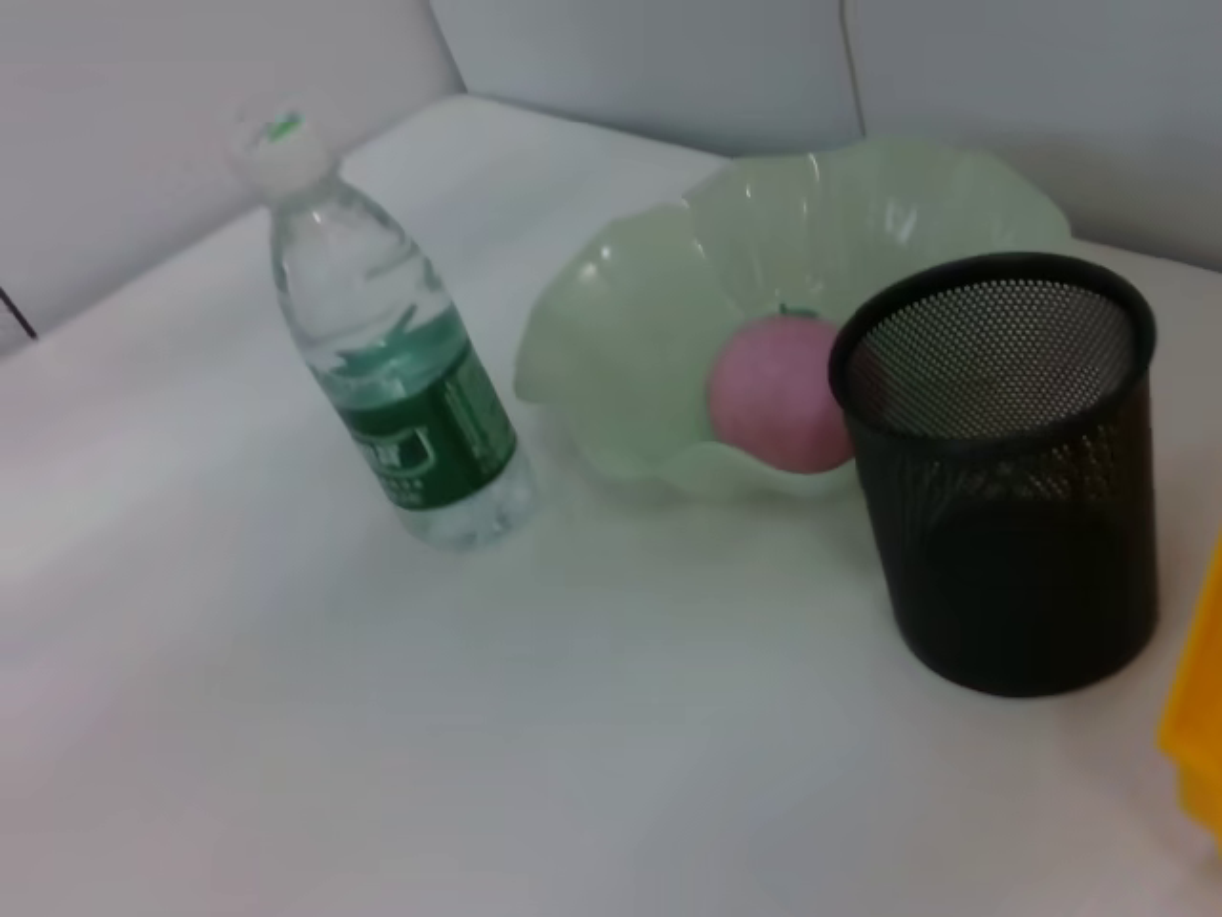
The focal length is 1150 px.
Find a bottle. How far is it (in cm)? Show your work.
Position in the image: (392, 365)
Edge pixels: (264, 127), (493, 539)
Span in pixels = √((493 − 264)² + (539 − 127)²) = 471 px
True span ≈ 17.9 cm
Depth = focal length × true span / span in pixels = 1150 × 17.9 / 471 = 43.7 cm
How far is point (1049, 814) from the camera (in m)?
0.317
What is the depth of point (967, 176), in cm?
47.8
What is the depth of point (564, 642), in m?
0.421
